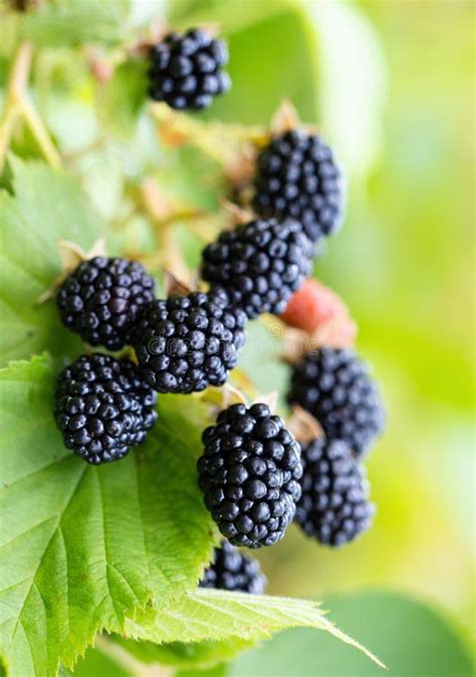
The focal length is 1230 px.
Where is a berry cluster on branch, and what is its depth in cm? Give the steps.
Pixel: (215, 337)
Edges: (195, 28), (259, 590)
Span in the image = √((259 − 195)² + (590 − 28)²) = 566 px
Actual span ≈ 10.6 cm
Distance = focal length × actual span ÷ span in the image = 1230 × 10.6 ÷ 566 = 23.0 cm
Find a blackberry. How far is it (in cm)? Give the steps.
Pixel: (250, 474)
Edges: (243, 404), (256, 547)
Span in the image = √((256 − 243)² + (547 − 404)²) = 144 px
Actual span ≈ 2.4 cm
Distance = focal length × actual span ÷ span in the image = 1230 × 2.4 ÷ 144 = 20.5 cm
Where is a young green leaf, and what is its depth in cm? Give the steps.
Pixel: (230, 618)
Edges: (128, 620), (377, 658)
Span in the image = √((377 − 128)² + (658 − 620)²) = 252 px
Actual span ≈ 4.4 cm
Distance = focal length × actual span ÷ span in the image = 1230 × 4.4 ÷ 252 = 21.5 cm
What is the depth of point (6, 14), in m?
0.28
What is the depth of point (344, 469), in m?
0.24
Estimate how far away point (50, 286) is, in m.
0.24
